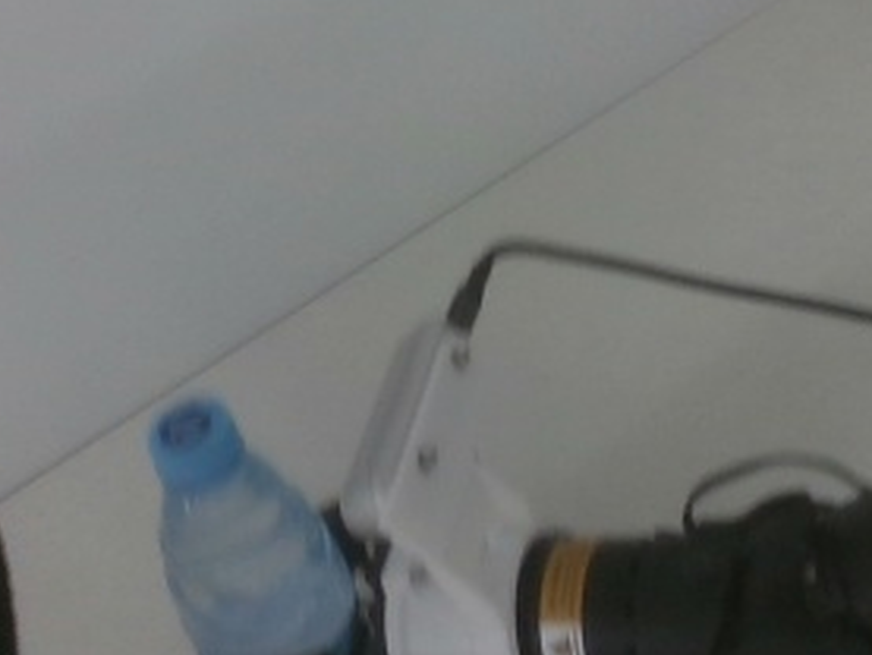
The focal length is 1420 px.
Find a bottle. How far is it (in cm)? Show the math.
Position in the image: (259, 577)
Edges: (168, 573), (306, 504)
Size in pixels = √((306 − 168)² + (573 − 504)²) = 154 px
Physical size ≈ 5.4 cm
Distance from the camera = focal length × physical size / size in pixels = 1420 × 5.4 / 154 = 49.8 cm
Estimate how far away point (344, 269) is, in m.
0.806
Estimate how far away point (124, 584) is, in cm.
67.5
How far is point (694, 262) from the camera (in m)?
0.780
